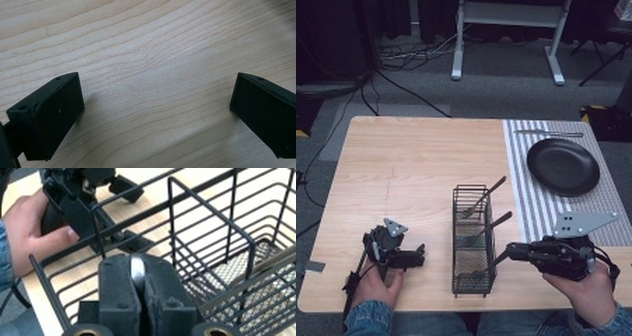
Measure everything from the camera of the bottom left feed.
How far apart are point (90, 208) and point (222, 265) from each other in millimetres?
142

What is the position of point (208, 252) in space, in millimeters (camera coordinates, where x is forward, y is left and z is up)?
(360, -61, -1)

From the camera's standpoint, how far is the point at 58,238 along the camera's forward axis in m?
0.338

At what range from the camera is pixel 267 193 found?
413 millimetres

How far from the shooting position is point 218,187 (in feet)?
1.418

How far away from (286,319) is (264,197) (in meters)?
0.180

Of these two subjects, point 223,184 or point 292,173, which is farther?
point 223,184

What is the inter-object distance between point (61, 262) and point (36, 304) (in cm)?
5.8

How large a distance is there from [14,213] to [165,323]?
0.314m

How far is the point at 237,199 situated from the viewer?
0.411 m

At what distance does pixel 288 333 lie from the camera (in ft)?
0.963

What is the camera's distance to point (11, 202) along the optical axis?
0.443m

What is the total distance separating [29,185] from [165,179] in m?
0.194

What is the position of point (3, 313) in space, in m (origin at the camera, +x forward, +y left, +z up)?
(1.123, 0.515, -0.221)

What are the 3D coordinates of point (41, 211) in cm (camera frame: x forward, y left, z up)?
(34.5, 11.4, 4.3)

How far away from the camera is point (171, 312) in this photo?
7.4 centimetres

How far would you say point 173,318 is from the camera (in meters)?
0.075

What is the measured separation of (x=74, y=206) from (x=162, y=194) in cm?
15.9

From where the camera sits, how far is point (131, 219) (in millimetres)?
225

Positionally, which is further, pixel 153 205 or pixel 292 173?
pixel 153 205
